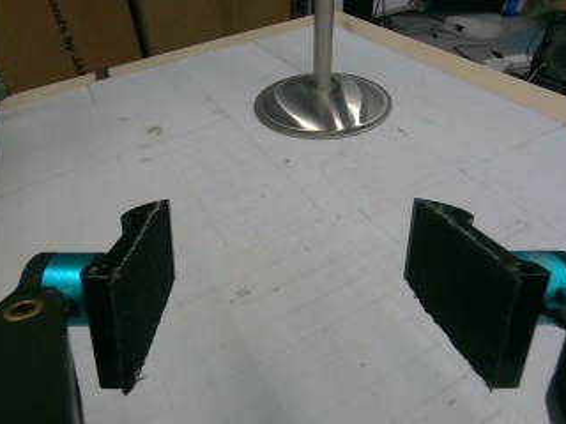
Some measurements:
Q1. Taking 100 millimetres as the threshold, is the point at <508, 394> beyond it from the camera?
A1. Yes

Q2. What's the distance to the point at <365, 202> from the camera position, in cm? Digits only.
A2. 30.7

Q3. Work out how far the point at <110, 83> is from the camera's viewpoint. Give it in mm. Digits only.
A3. 503

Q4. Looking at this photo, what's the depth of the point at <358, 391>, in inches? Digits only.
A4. 7.9

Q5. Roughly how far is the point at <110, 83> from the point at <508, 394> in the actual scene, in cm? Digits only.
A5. 53.2

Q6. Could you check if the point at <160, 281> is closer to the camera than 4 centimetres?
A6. No

